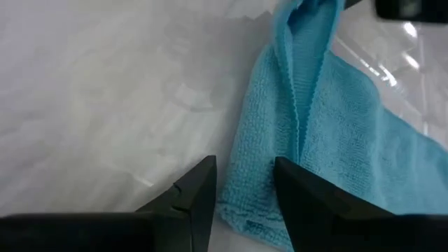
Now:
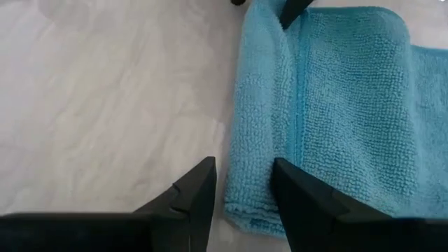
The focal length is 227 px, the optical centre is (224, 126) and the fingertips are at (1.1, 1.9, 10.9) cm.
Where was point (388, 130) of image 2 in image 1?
[355, 169]
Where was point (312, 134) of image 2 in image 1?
[305, 156]
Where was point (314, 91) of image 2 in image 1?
[311, 118]
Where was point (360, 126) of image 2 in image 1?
[337, 159]
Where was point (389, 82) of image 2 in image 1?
[361, 131]
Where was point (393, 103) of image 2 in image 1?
[361, 148]
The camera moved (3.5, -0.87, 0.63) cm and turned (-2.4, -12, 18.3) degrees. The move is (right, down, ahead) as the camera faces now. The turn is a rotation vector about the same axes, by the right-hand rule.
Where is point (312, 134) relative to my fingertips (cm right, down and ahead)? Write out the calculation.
In image 1: (305, 156)
Lens distortion: small
Corrected for the turn = (305, 156) rotated by (2.4, 12, -18.3) degrees = (367, 111)
Disparity in x = 367 - 312 = 55 px
Pixels from centre = 367 - 224 = 143 px
Depth = (focal length × move right - pixels from centre × move ahead) / disparity = (227 × 3.5 - 143 × 0.63) / 55 = (794.5 - 90.09) / 55 = 704.41 / 55 = 12.8 cm
Right of the camera = (x - centre x) × depth / focal length = (312 - 224) × 12.8 / 227 = 5.0 cm
Down from the camera = (y - centre y) × depth / focal length = (134 - 126) × 12.8 / 227 = 0.5 cm
Offset = (right, down, depth) - fingertips = (5.0, 0.5, 12.8) - (1.1, 1.9, 10.9) = (3.9, -1.4, 1.9) cm
Would the fingertips close on that exact spot? no
